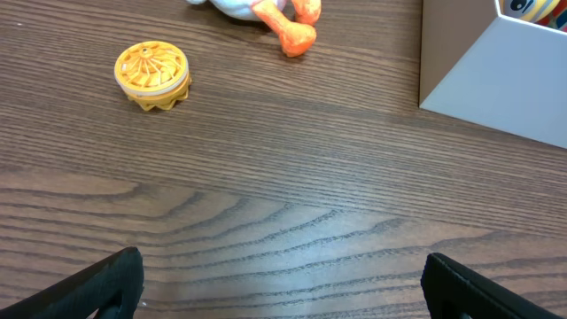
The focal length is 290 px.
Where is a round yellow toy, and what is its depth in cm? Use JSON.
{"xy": [152, 75], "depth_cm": 20.2}
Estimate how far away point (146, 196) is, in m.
0.19
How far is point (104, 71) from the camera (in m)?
0.23
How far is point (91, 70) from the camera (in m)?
0.23
